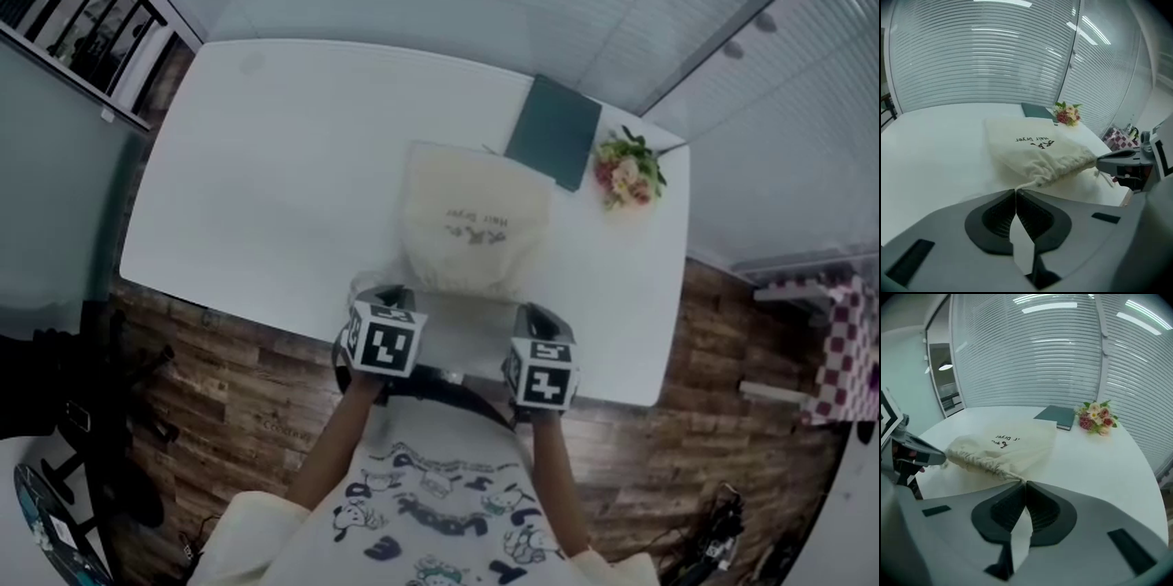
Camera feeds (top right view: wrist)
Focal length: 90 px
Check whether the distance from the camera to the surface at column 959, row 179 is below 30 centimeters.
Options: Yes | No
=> Yes
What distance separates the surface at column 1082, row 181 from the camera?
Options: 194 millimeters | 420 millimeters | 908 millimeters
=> 194 millimeters
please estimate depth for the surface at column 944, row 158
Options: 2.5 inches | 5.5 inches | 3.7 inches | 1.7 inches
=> 5.5 inches
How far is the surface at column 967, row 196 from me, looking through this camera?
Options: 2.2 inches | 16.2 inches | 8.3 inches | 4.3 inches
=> 4.3 inches
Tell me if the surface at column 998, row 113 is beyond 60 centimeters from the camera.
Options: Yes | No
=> No
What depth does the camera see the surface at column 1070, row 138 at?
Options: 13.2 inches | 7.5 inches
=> 13.2 inches
